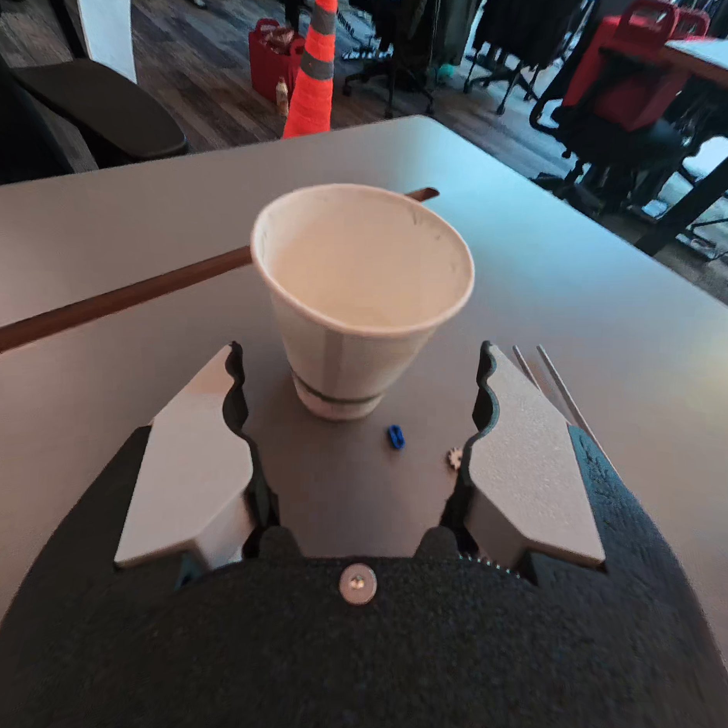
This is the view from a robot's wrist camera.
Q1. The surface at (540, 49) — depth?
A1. roughly 2178 mm

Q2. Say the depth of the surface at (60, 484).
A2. roughly 158 mm

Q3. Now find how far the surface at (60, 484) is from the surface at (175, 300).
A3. roughly 130 mm

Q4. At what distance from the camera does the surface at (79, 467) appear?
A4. roughly 163 mm

